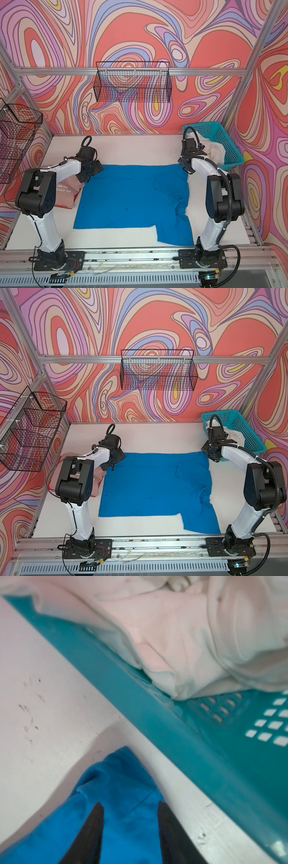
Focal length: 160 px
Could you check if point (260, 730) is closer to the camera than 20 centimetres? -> yes
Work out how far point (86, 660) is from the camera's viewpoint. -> I'd estimate 6.9 centimetres.
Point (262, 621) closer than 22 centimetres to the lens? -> yes
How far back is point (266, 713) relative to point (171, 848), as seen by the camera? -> Estimated 6.9 centimetres.
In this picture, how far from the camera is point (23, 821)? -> Roughly 17.8 centimetres.
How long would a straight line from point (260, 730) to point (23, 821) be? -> Roughly 25.7 centimetres in a straight line.
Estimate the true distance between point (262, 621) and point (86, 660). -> ~11.7 centimetres
